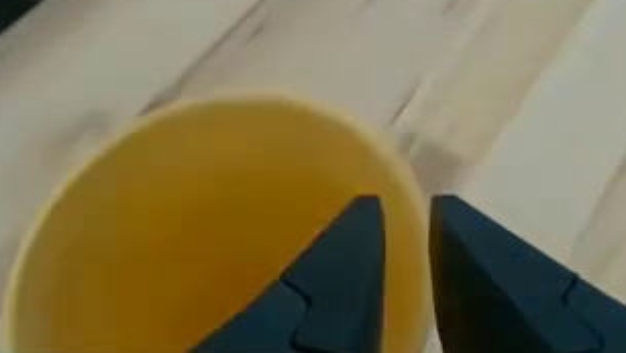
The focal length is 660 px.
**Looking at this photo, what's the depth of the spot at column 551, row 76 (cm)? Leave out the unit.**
27.2

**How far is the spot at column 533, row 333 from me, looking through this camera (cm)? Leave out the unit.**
6.4

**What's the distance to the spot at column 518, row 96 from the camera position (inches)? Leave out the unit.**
10.6

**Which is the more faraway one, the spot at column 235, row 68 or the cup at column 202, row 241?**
spot at column 235, row 68

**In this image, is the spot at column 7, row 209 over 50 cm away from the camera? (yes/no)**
no

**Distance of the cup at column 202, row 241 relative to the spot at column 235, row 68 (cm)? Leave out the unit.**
15.1

